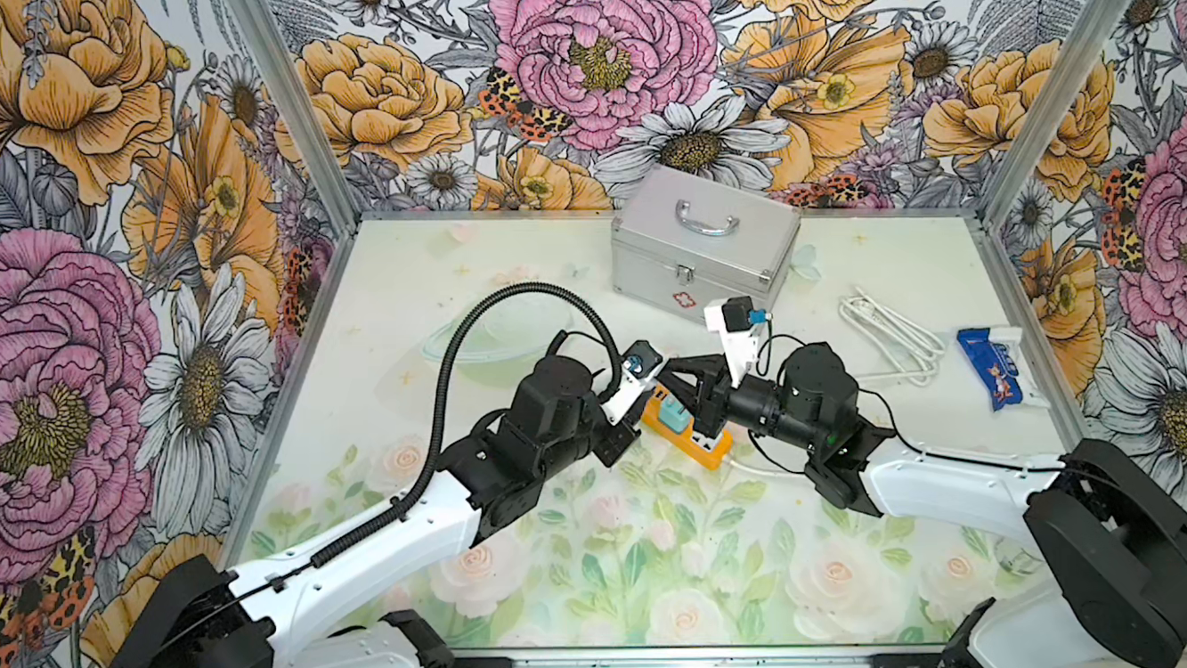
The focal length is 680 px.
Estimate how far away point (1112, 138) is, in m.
0.970
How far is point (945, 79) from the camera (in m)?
1.064
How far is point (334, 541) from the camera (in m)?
0.491
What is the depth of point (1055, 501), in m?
0.469
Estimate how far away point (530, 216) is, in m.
1.272
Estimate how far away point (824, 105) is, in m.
1.099
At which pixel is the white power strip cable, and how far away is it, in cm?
(913, 352), 103.1 cm
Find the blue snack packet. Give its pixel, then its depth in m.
(995, 364), 0.996 m
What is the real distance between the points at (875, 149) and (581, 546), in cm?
80.5
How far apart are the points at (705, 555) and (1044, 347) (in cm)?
68.0
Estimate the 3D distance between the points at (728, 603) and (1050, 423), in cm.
54.0
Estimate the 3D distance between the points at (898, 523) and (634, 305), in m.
0.496
